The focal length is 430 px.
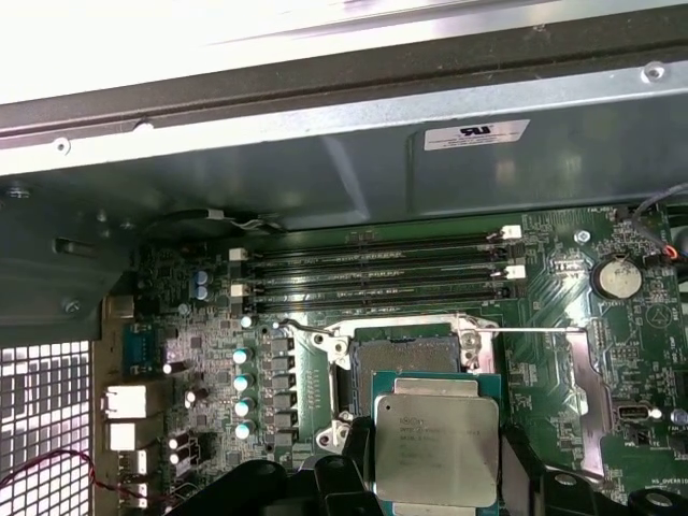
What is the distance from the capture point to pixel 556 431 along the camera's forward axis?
0.718 feet

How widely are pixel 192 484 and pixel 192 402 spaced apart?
4.6cm

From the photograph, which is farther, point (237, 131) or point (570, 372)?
point (570, 372)

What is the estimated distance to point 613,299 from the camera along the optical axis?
219 millimetres

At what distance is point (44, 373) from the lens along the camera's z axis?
196mm

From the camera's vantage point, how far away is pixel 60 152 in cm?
10.7

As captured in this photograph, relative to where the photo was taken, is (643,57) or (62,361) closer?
(643,57)

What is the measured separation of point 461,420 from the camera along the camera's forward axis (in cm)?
14.4

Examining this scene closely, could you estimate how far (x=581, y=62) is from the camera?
0.294 feet

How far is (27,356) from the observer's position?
0.188 m

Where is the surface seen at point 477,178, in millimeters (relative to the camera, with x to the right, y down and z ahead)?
(56, -36, 176)

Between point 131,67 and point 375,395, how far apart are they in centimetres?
29.2

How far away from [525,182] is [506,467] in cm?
11.4

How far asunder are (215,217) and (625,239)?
0.698 ft

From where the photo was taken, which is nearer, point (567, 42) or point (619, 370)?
point (567, 42)

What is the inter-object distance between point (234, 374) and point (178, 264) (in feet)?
0.246

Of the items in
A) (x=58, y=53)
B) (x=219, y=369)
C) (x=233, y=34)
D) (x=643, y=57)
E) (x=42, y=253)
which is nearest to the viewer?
(x=643, y=57)

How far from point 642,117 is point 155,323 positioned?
0.254m

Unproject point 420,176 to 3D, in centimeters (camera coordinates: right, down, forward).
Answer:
(3.1, -3.5, 16.8)

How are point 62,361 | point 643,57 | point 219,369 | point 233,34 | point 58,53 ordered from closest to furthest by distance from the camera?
point 643,57
point 62,361
point 219,369
point 233,34
point 58,53

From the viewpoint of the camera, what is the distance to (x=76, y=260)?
0.186m

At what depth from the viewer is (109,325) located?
9.32 inches

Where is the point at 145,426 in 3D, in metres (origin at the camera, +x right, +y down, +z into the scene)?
(-0.109, 0.089, 0.234)
